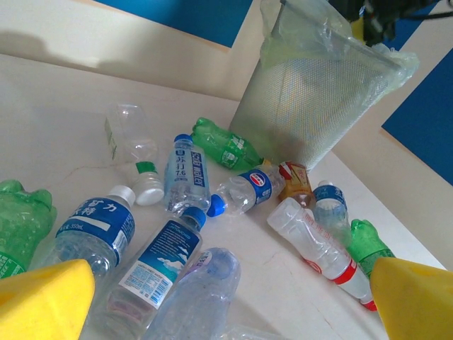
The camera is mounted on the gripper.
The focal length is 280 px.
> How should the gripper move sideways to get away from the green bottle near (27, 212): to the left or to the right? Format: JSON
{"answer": "right"}
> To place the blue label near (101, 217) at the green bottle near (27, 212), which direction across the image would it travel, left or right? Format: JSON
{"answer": "left"}
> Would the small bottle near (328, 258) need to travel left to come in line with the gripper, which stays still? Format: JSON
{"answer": true}
